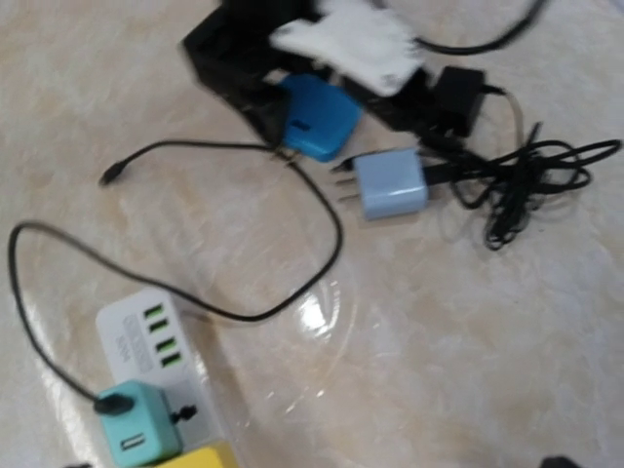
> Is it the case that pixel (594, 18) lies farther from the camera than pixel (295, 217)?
yes
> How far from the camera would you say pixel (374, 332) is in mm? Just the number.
318
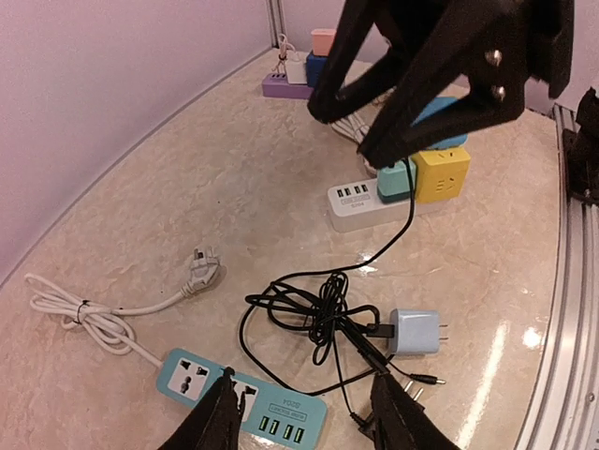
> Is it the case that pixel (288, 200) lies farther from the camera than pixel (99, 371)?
yes
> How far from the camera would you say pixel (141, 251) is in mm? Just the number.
408
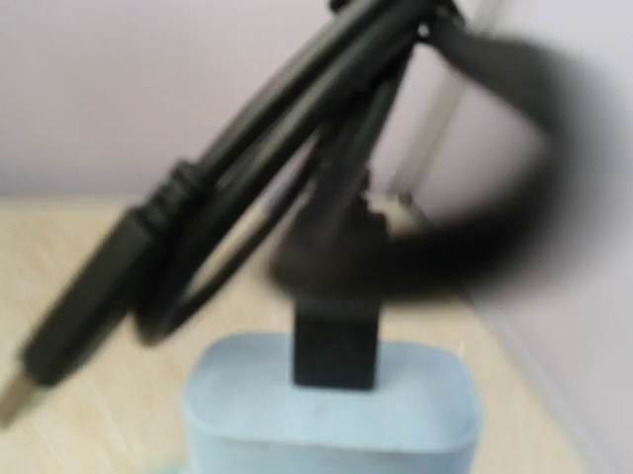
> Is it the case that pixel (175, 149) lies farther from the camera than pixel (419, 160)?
no
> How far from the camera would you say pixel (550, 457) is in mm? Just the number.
536
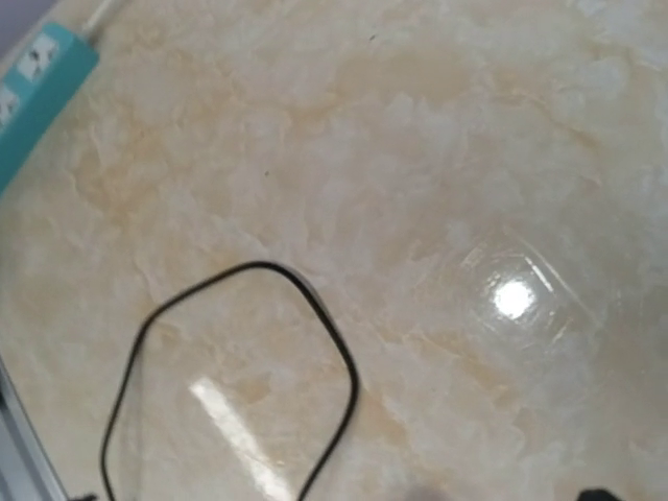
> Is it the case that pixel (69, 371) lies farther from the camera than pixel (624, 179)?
yes
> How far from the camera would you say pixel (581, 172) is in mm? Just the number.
258
